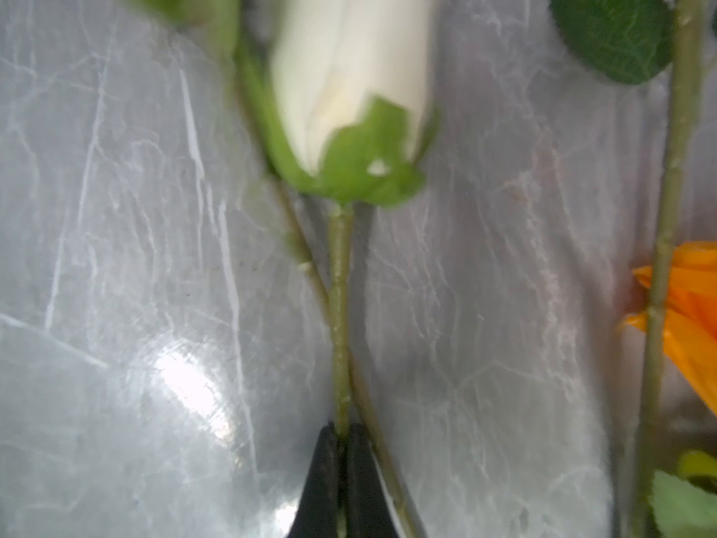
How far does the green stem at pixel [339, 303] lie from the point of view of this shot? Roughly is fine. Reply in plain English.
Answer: The range from the camera to the green stem at pixel [339, 303] is 94 mm.
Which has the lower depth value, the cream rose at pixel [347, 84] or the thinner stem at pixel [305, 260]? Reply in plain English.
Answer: For the cream rose at pixel [347, 84] versus the thinner stem at pixel [305, 260], closer to the camera is the cream rose.
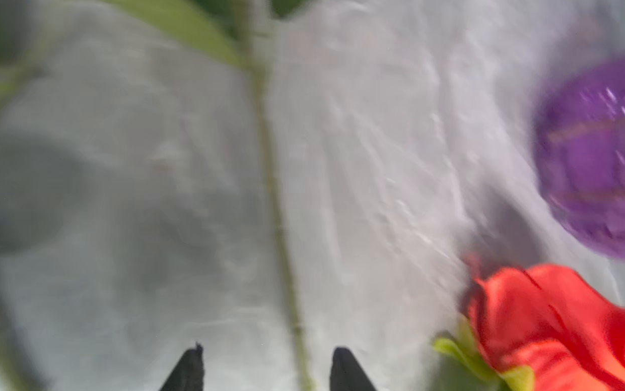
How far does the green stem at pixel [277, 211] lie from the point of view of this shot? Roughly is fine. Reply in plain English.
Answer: The range from the camera to the green stem at pixel [277, 211] is 135 mm.
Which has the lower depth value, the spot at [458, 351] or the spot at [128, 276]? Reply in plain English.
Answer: For the spot at [458, 351] versus the spot at [128, 276], closer to the camera is the spot at [128, 276].
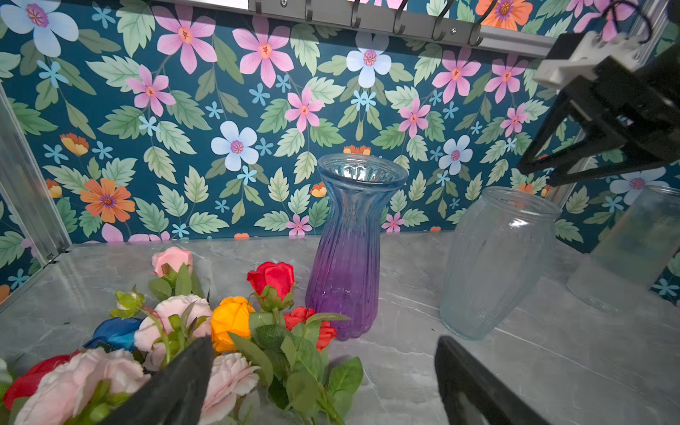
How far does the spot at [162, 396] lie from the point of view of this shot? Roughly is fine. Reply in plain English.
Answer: The range from the camera to the spot at [162, 396] is 66 mm.
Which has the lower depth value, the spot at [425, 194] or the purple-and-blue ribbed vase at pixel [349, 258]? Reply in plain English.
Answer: For the spot at [425, 194] versus the purple-and-blue ribbed vase at pixel [349, 258], closer to the camera is the purple-and-blue ribbed vase at pixel [349, 258].
